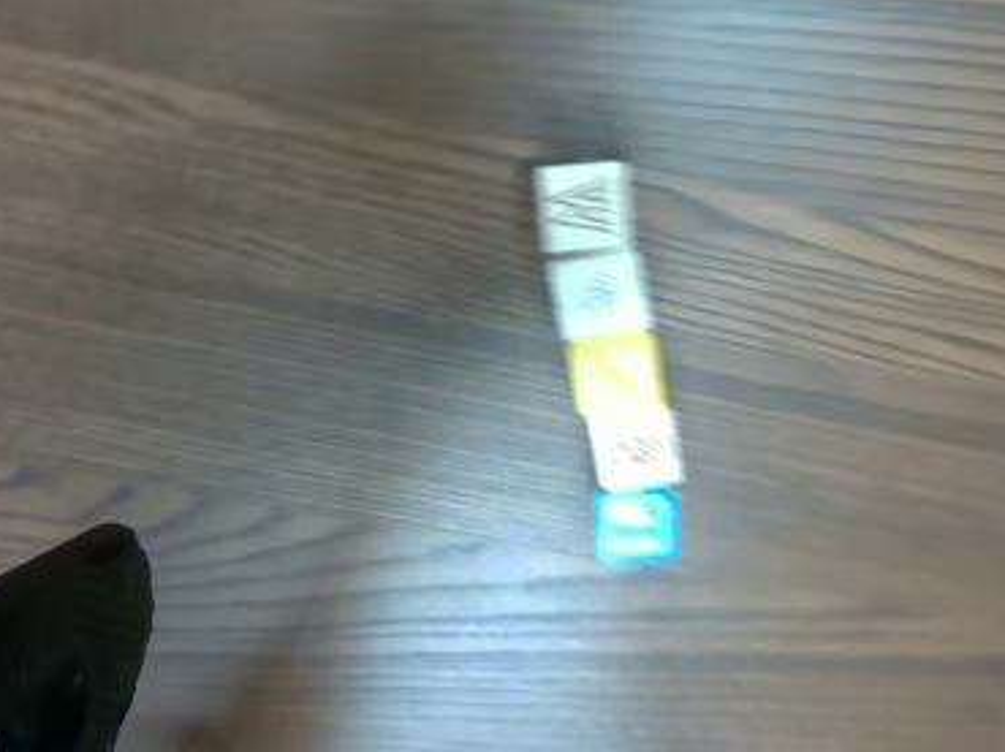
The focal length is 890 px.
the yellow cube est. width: 0.033 m
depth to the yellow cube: 0.313 m
